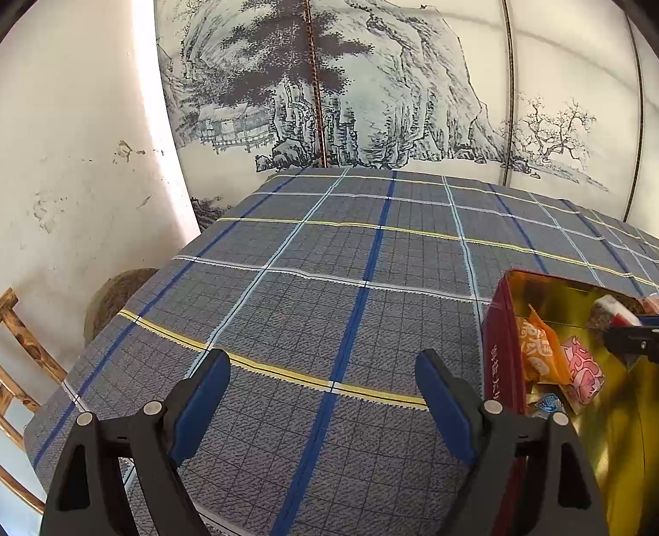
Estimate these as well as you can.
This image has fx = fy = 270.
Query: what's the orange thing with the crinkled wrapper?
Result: It looks like a small wrapped snack or candy packet.
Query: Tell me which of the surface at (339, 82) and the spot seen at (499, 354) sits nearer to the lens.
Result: the spot seen at (499, 354)
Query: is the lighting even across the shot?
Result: No, there's a bright glare on the wall at the left and the other areas are dimmer.
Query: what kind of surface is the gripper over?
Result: A table with a grey plaid cloth
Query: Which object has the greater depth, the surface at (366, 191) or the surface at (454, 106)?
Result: the surface at (454, 106)
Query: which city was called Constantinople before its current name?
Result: Istanbul was formerly called Constantinople.
